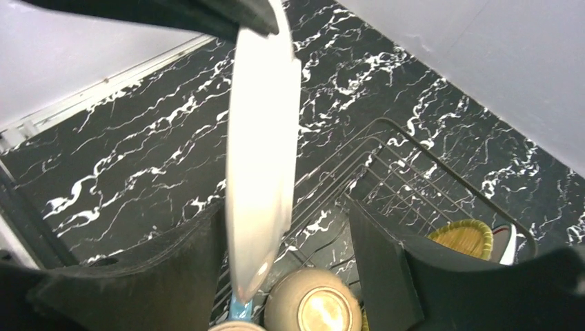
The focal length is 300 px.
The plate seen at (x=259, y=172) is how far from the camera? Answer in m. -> The camera is separated from the plate seen at (x=259, y=172) by 0.12m.
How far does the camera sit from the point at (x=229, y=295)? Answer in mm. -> The camera is separated from the point at (x=229, y=295) by 381mm.
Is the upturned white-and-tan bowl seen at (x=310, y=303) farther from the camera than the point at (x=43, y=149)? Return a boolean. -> false
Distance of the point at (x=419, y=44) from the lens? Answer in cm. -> The camera is separated from the point at (x=419, y=44) by 64cm.
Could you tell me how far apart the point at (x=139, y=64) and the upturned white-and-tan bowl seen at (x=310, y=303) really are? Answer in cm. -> Going straight from the point at (x=139, y=64) to the upturned white-and-tan bowl seen at (x=310, y=303) covers 54cm.
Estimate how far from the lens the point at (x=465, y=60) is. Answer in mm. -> The point at (x=465, y=60) is at a depth of 593mm.
